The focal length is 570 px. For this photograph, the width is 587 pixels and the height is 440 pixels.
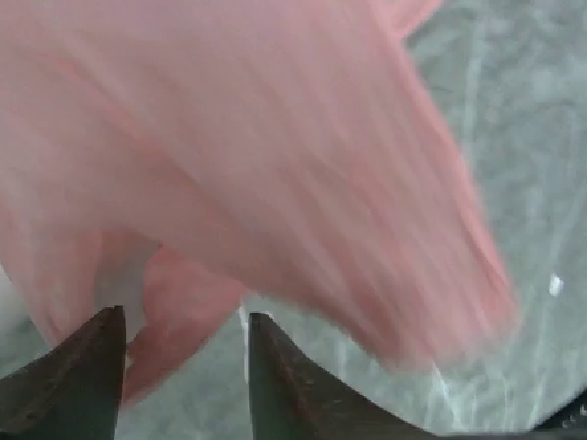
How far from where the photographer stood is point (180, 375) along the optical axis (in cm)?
19.6

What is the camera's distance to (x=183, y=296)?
0.16 metres

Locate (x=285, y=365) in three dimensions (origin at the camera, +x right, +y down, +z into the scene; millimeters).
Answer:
(-2, 26, 102)

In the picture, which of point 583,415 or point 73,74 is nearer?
point 73,74

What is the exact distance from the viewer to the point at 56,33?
4.90 inches

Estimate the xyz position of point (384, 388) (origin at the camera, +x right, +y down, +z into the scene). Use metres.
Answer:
(0.039, 0.074, 0.253)

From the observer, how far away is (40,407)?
0.251ft

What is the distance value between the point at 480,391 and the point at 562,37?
6.71 inches

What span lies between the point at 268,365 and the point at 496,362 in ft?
0.72

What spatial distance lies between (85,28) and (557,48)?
0.23 metres

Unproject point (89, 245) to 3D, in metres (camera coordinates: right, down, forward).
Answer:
(-0.052, 0.006, 0.139)

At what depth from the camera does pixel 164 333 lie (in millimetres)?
162

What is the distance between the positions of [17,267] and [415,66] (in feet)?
0.57

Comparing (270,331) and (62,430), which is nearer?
(62,430)

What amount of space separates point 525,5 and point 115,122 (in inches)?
8.27

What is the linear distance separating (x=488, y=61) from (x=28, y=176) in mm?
204

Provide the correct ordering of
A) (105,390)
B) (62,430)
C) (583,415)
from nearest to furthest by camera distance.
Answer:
(62,430), (105,390), (583,415)

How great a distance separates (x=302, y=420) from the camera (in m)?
0.08

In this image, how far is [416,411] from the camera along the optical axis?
267mm

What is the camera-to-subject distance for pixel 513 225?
0.29 metres

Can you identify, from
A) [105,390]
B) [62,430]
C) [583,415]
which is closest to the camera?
[62,430]

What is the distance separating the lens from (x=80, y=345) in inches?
4.15

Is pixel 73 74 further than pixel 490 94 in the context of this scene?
No
